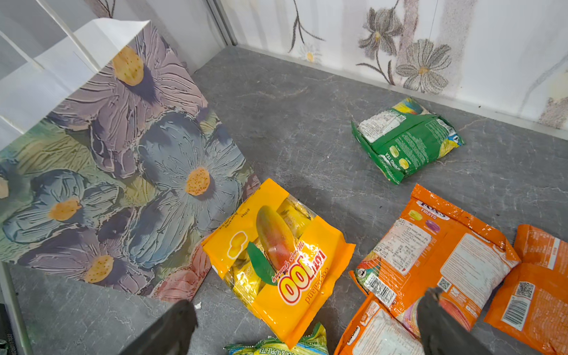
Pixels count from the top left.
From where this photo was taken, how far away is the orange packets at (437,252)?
10.9 inches or so.
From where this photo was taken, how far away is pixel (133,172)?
The depth is 9.7 inches.
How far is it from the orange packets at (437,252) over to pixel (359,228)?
Best guess: 4.1 inches.
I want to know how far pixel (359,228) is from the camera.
That's 13.8 inches.
